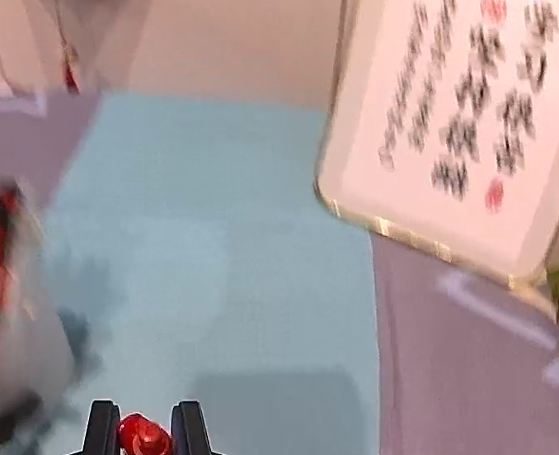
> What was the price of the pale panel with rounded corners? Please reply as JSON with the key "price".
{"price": "cannot be determined from the photo"}
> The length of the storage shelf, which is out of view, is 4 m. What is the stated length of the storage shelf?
It is 4 m.
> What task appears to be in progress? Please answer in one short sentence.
The gripper appears to be holding or moving a small red object above a blue surface.
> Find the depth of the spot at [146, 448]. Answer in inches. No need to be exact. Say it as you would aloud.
four inches
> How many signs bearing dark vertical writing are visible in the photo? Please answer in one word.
One
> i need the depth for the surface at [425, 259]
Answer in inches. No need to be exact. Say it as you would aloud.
fifteen inches
